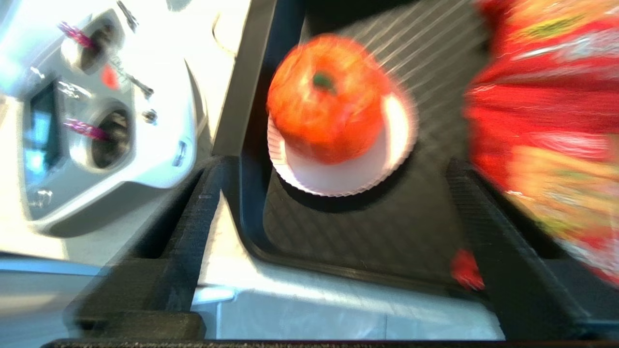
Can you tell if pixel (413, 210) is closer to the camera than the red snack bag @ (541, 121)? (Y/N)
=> N.
